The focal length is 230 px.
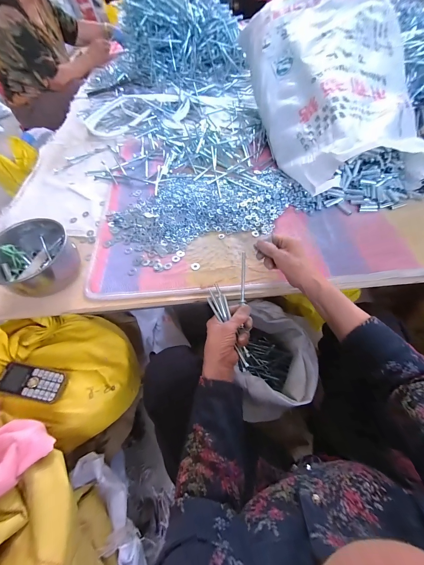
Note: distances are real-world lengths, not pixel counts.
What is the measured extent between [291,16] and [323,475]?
1.11m

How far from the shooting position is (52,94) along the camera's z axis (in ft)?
4.16

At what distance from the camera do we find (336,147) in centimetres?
47.0

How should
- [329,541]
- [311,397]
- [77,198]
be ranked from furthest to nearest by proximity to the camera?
[77,198], [311,397], [329,541]

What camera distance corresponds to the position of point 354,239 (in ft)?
1.80

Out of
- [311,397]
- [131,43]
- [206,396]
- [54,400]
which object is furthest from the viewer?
[131,43]

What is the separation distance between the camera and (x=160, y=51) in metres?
1.03

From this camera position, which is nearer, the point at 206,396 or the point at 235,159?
the point at 206,396

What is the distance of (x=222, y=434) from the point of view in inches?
13.77

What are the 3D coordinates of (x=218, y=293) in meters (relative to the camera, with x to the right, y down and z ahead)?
(0.013, 0.021, 0.441)

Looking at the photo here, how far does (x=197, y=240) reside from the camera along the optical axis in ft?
1.84

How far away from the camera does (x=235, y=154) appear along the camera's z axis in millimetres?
736

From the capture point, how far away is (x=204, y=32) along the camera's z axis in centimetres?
99.8

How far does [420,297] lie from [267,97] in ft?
2.59

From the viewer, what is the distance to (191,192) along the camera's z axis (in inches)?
23.66

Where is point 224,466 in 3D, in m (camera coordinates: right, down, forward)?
(0.019, 0.270, 0.337)

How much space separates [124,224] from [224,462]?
0.55 meters

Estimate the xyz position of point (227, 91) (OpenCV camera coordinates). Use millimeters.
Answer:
(64, -808, 971)

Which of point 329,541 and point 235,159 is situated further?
point 235,159

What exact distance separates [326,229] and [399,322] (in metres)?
0.63

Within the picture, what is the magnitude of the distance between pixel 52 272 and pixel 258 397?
20.50 inches

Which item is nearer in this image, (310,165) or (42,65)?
(310,165)

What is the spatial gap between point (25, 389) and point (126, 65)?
1.45 meters
